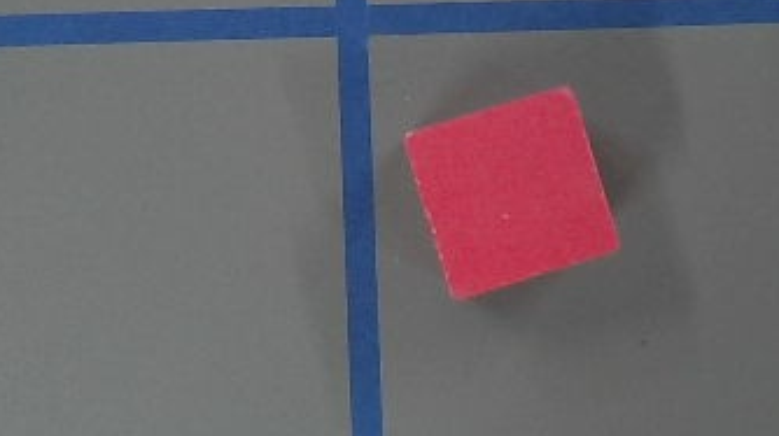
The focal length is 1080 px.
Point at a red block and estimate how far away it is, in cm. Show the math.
Pixel: (507, 173)
Opposite edges: (427, 218), (596, 166)
Size in the image = √((596 - 427)² + (218 - 166)²) = 177 px
Real size ≈ 4.9 cm
Depth = focal length · real size / size in the image = 1080 · 4.9 / 177 = 29.9 cm
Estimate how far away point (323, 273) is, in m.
0.348
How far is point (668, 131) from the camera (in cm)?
35.3
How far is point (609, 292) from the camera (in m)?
0.354
